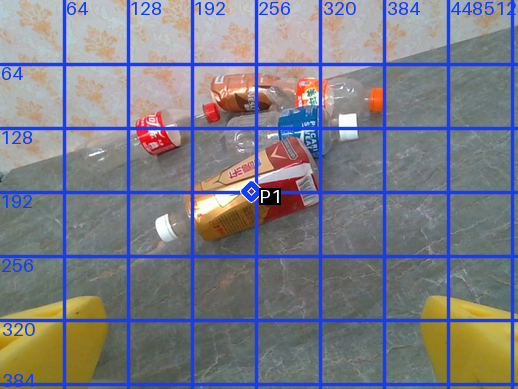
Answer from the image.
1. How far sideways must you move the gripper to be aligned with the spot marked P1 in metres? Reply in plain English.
It's 0.011 m left.
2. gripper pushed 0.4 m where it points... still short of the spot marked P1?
No
